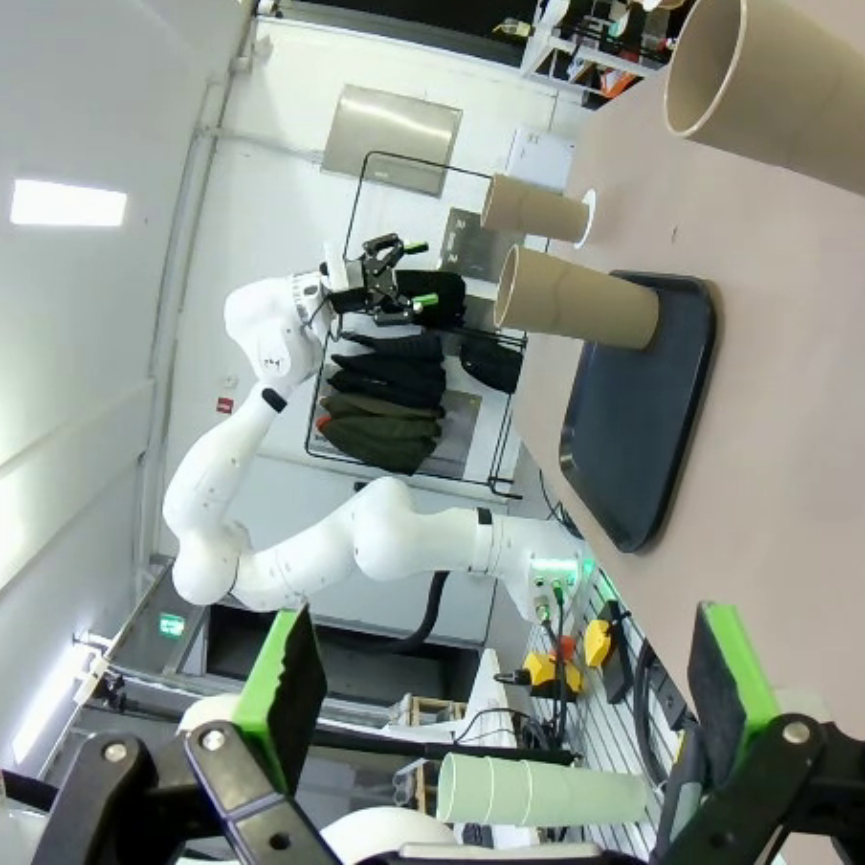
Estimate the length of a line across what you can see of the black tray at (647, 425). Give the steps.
Actual size ≈ 26.7 cm
Opposite edges: (599, 526), (670, 275)
Size in the image = √((670 - 599)² + (526 - 275)²) = 261 px
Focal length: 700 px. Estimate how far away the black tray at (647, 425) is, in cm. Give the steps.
Distance = focal length × actual size / size in the image = 700 × 26.7 / 261 = 71.6 cm
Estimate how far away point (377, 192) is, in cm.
415.9
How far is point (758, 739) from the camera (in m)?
0.089
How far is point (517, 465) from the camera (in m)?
4.700
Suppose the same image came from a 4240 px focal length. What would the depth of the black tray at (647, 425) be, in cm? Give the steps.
Distance = focal length × actual size / size in the image = 4240 × 26.7 / 261 = 433.7 cm
